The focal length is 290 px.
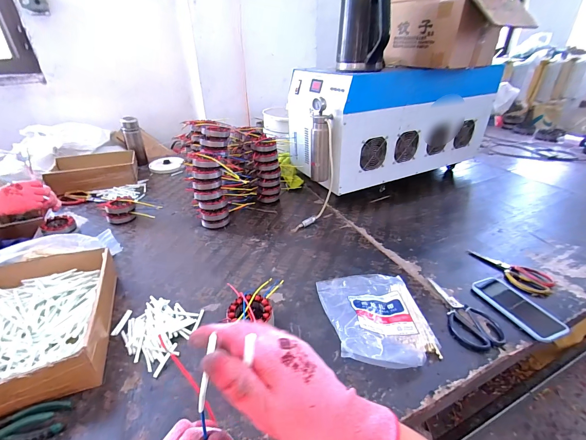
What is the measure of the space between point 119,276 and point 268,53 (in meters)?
1.371

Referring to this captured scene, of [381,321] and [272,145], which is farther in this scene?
[272,145]

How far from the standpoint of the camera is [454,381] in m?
0.496

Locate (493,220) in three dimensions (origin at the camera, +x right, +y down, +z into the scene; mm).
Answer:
(706, 3, 1030)

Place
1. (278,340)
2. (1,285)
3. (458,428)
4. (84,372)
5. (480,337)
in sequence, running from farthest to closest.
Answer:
(458,428), (1,285), (480,337), (84,372), (278,340)

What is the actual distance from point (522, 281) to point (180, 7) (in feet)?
6.665

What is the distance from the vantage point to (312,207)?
1041 mm

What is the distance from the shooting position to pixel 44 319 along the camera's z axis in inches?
22.75

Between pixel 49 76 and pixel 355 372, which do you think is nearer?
pixel 355 372

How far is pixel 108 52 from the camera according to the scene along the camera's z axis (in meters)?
1.619

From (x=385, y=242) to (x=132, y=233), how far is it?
766mm

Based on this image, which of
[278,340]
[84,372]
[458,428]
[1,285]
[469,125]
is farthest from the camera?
[469,125]

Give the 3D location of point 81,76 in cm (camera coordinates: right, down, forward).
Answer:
(-116.3, -79.0, 160.9)

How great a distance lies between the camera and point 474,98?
1.125 metres

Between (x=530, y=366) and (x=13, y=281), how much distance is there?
5.136 feet

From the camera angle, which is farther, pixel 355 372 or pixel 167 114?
pixel 167 114

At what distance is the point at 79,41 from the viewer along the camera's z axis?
1536mm

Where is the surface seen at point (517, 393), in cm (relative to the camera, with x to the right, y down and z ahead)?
(67.4, 52.1, 87.7)

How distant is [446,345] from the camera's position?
558 millimetres

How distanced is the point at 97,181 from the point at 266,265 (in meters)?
0.823

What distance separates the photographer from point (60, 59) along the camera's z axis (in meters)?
1.534

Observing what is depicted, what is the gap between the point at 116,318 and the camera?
621 mm

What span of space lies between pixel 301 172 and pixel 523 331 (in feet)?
2.839
